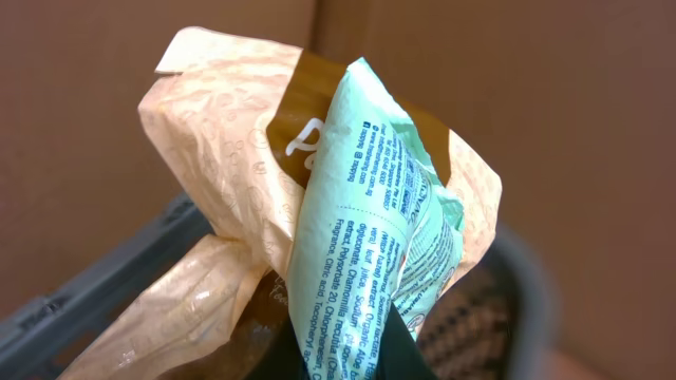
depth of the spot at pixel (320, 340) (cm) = 6
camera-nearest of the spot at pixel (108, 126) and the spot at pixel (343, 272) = spot at pixel (343, 272)
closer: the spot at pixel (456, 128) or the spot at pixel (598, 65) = spot at pixel (598, 65)
